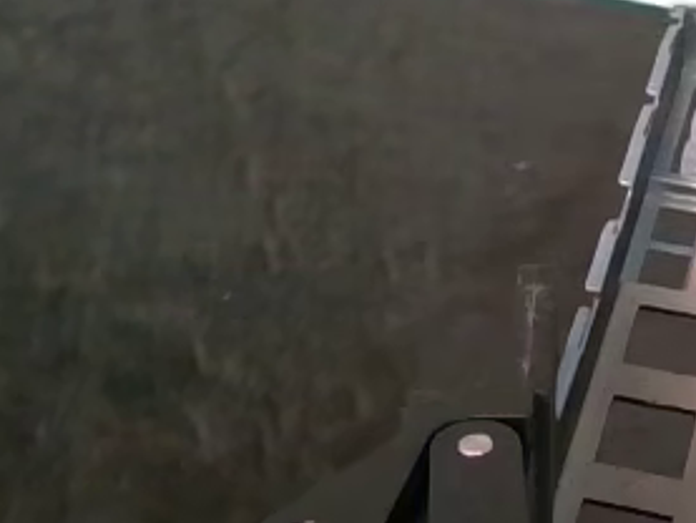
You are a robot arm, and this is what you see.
The point at <43, 325> appears at a camera distance of 23.0 cm.
As for the point at <526, 499> and the point at <119, 368>, the farther away is the point at <119, 368>.
Depth comparison of the point at <473, 44> and the point at <182, 360>: the farther is the point at <473, 44>.
